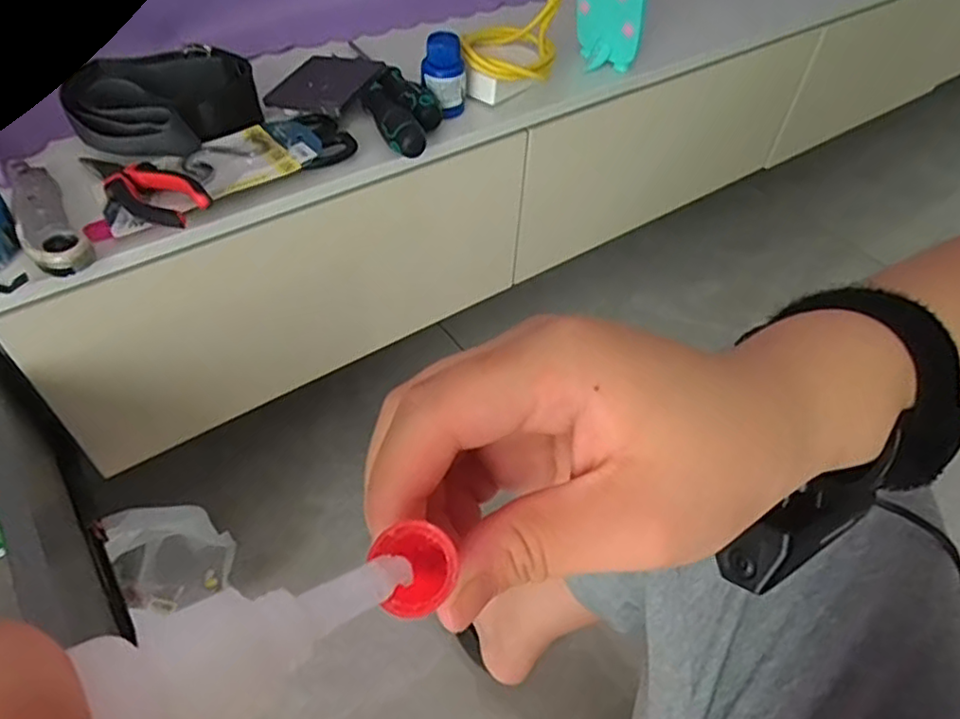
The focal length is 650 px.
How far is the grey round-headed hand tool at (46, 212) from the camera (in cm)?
49.0
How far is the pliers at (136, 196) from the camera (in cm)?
50.5
